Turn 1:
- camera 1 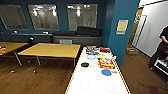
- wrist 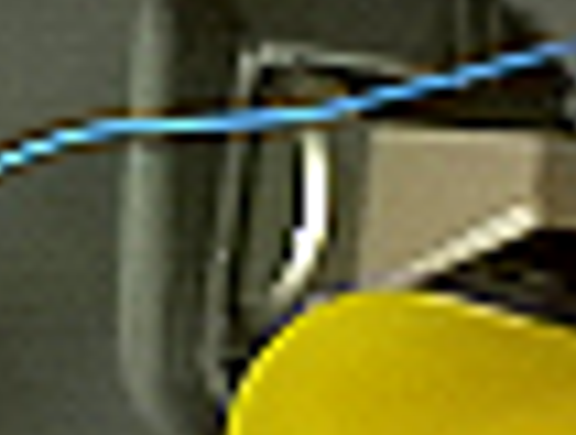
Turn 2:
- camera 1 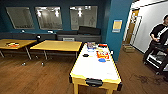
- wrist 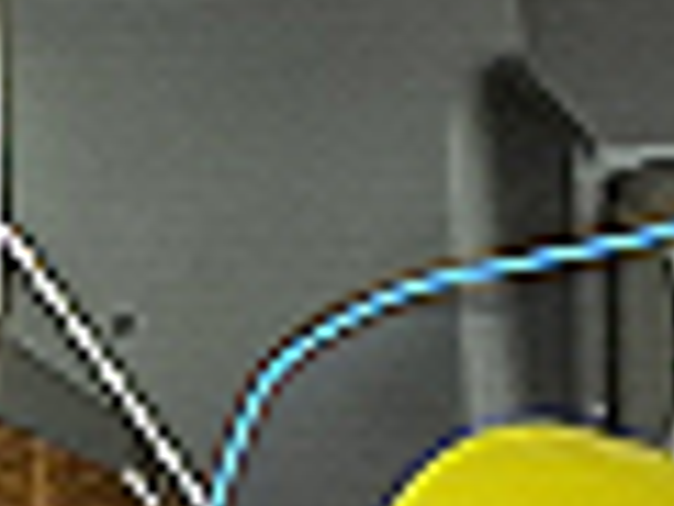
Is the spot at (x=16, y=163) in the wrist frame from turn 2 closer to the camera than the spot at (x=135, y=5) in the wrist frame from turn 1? Yes
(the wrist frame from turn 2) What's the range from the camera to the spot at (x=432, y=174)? 0.444 metres
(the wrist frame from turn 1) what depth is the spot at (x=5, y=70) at 0.436 metres
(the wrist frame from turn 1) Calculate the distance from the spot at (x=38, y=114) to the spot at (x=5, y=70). 0.025 metres
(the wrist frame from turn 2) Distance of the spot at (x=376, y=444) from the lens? 0.422 metres
